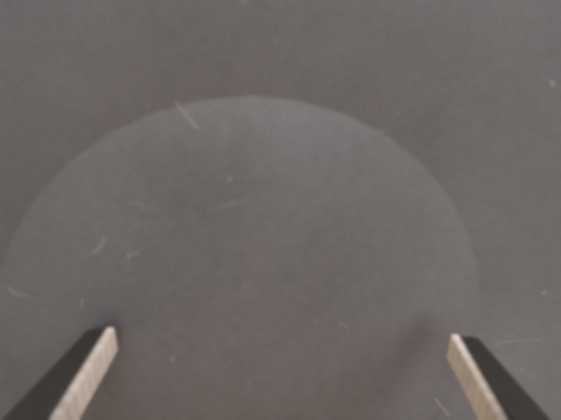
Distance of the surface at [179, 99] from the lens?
8 centimeters
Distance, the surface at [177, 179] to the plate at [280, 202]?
2 centimeters
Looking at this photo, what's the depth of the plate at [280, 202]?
9 centimeters
